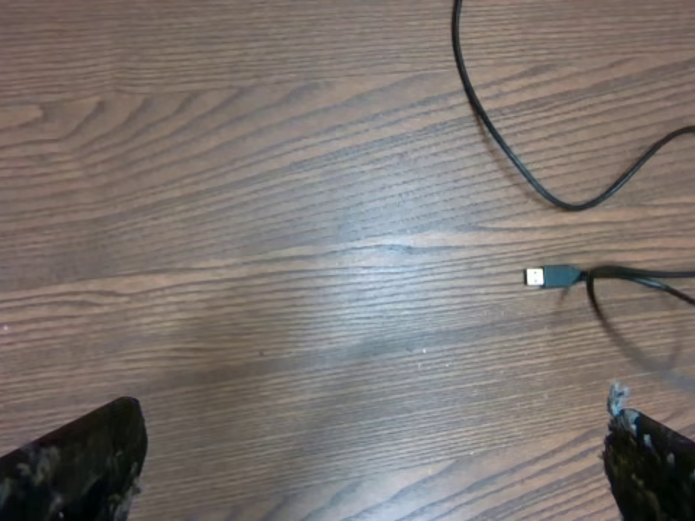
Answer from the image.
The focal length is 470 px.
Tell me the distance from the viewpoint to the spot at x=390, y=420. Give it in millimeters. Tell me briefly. About 326 mm.
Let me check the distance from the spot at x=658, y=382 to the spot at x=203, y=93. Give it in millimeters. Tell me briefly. That's roughly 400 mm.
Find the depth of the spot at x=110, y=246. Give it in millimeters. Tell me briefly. That's 324 mm.
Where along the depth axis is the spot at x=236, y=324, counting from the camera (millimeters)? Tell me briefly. 325 mm from the camera.
